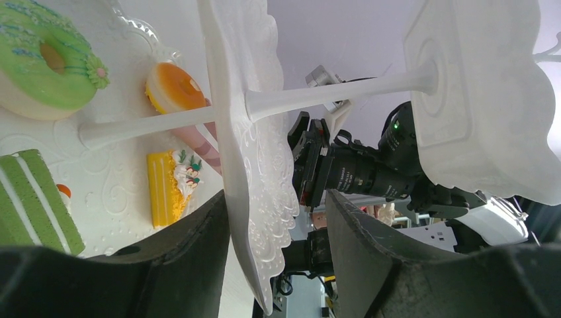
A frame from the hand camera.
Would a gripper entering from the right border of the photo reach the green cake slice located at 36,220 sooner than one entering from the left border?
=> no
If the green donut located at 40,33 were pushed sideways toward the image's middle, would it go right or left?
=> right
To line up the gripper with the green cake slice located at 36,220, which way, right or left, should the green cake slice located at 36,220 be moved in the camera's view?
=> right
